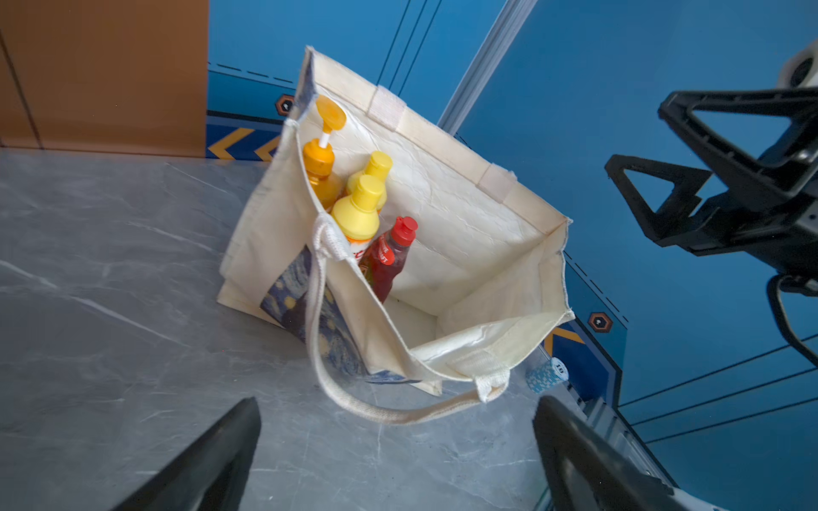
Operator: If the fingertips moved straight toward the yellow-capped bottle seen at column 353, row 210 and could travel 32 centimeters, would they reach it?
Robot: yes
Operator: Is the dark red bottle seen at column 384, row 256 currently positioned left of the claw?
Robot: yes
